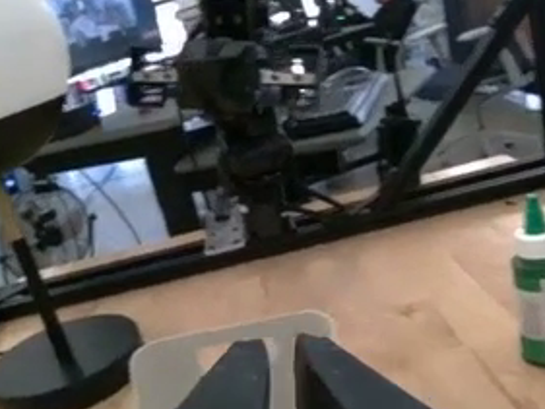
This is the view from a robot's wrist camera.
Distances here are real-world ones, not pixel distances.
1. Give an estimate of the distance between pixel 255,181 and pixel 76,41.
around 84.1 cm
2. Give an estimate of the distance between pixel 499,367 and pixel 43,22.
around 43.4 cm
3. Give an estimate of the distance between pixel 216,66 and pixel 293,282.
around 26.4 cm
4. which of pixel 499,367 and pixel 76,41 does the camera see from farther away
pixel 76,41
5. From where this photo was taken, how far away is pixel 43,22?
around 49.5 cm
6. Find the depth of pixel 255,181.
around 75.9 cm
